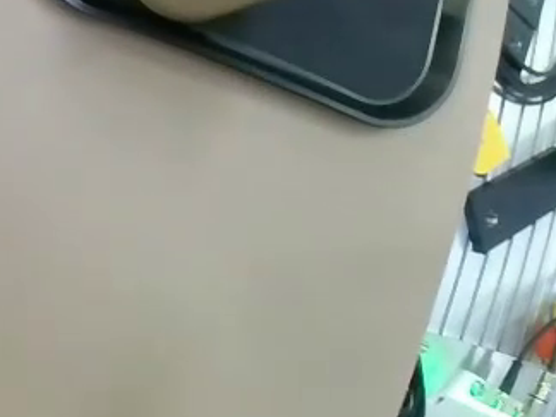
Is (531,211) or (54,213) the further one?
(531,211)

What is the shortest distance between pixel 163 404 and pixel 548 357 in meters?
0.478

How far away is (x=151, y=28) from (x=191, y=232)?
4.10 inches

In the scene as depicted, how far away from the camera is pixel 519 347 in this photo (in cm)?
63.8

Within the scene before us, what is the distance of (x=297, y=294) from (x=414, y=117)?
0.399 ft

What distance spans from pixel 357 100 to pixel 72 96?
15.5cm

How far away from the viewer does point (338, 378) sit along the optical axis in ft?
1.188

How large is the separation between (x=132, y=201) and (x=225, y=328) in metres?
0.085

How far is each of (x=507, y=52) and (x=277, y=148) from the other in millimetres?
362

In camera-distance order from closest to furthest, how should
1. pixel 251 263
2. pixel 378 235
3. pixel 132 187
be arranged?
pixel 132 187 < pixel 251 263 < pixel 378 235

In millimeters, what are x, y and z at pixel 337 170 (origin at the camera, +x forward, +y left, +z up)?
(349, -33, 21)

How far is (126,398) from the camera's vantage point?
0.994 ft

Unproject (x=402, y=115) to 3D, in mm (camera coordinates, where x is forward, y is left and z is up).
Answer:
(355, -72, 54)

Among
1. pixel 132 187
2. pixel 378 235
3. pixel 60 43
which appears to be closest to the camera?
pixel 60 43

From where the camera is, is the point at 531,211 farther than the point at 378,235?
Yes

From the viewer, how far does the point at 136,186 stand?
0.298m

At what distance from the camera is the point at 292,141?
336mm

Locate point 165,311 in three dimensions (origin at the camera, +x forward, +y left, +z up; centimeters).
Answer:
(31.0, 5.7, -5.2)

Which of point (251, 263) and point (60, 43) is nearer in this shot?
point (60, 43)

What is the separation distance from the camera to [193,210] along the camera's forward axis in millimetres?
312

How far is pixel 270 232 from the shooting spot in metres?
0.334

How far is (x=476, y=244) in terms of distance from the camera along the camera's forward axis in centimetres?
59.0

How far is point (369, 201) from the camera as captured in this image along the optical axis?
36.1 cm
